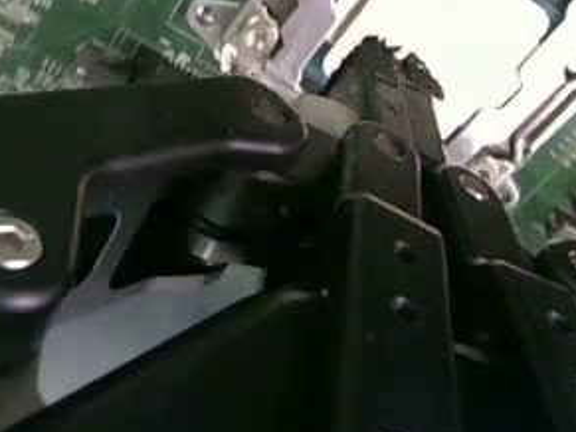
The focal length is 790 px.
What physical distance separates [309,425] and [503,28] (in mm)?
130

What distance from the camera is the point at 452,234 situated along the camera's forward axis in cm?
11.1

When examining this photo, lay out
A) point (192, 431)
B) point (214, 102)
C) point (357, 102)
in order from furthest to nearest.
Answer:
point (357, 102) → point (214, 102) → point (192, 431)

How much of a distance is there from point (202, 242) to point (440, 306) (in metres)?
0.04

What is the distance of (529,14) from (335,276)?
112 mm

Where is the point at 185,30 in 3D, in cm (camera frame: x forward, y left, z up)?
(19.1, 2.5, 4.5)

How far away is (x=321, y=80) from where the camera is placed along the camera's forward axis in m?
0.19

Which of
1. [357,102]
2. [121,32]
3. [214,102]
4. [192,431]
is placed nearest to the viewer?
[192,431]

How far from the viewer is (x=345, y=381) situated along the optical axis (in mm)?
71

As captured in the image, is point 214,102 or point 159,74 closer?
point 214,102

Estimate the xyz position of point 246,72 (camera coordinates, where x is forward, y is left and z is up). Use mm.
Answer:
(191, 10, 35)

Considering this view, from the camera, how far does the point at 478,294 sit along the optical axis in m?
0.10

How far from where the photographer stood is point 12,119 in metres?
0.09

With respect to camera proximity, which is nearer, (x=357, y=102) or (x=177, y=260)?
(x=177, y=260)

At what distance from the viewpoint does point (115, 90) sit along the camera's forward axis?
0.10 meters

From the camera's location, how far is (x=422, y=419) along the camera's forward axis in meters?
0.07

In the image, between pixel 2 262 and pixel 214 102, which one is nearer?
pixel 2 262

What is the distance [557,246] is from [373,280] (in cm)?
4.7

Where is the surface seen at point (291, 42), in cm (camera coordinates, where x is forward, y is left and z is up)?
(18.3, -0.1, 4.1)

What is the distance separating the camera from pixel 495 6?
0.568 ft

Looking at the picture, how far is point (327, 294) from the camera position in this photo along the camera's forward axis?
88 millimetres
